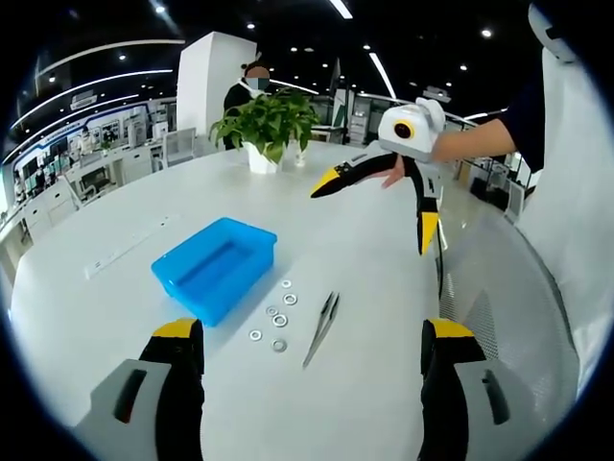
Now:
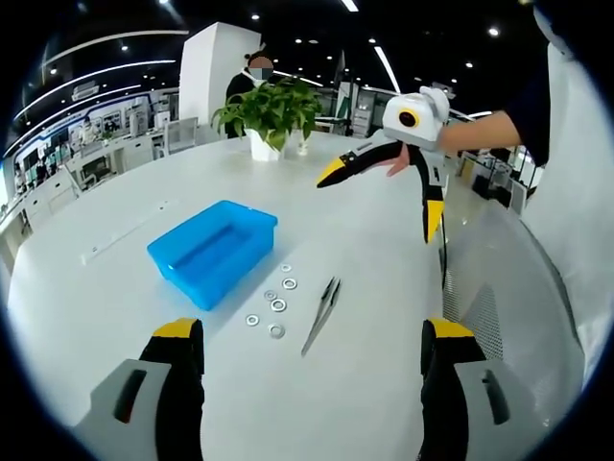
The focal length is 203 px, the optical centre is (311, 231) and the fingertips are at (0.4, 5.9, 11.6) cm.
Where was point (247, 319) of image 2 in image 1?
[251, 334]
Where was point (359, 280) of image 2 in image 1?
[357, 294]
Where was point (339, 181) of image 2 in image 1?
[333, 191]
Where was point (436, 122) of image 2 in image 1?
[431, 133]
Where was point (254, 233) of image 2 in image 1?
[255, 250]
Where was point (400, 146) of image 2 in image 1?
[395, 157]
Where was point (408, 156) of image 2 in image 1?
[403, 167]
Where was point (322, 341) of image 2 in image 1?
[323, 354]
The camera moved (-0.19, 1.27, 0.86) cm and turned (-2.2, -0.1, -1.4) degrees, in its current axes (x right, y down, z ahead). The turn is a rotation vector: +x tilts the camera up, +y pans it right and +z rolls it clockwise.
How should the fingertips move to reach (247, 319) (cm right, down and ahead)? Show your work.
Match in image 1: (251, 334)
Lens distortion: too large to triangulate
Estimated depth ≈ 20.9 cm
Right of the camera ≈ -7.2 cm
Down from the camera ≈ 10.1 cm
Offset = (right, down, depth) - fingertips = (-7.2, 10.1, 20.9) - (0.4, 5.9, 11.6) = (-7.6, 4.2, 9.3) cm
Between the fingers? no
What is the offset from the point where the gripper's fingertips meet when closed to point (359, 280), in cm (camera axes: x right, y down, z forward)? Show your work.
Match in image 1: (357, 294)
Lens distortion: small
With the camera's turn undone = (357, 294) rotated by (2.2, 0.1, 1.4) degrees = (355, 287)
Parallax in y = 287 - 280 = 7 px, too small to triangulate
Estimated depth ≈ 28.0 cm
Right of the camera ≈ 6.9 cm
Down from the camera ≈ 7.1 cm
Offset = (right, down, depth) - fingertips = (6.9, 7.1, 28.0) - (0.4, 5.9, 11.6) = (6.5, 1.2, 16.4) cm
Between the fingers? no
